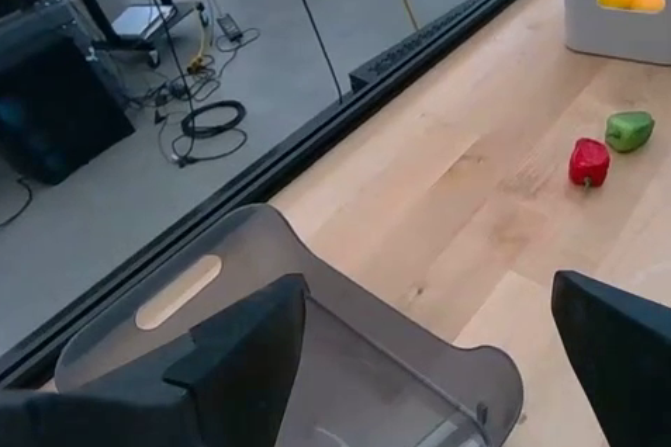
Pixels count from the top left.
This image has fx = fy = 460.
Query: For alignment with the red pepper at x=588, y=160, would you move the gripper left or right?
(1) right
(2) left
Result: 1
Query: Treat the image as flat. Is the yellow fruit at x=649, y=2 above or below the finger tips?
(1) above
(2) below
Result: 1
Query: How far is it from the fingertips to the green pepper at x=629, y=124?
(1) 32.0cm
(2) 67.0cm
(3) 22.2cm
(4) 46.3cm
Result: 1
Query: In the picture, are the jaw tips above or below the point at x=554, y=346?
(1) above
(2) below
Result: 1
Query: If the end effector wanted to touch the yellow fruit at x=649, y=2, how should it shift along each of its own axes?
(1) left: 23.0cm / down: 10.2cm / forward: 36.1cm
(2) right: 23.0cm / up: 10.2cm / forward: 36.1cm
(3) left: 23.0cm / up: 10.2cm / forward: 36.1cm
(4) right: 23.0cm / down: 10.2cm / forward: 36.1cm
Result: 2
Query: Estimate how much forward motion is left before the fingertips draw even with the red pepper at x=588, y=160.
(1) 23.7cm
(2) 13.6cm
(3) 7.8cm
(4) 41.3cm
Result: 1
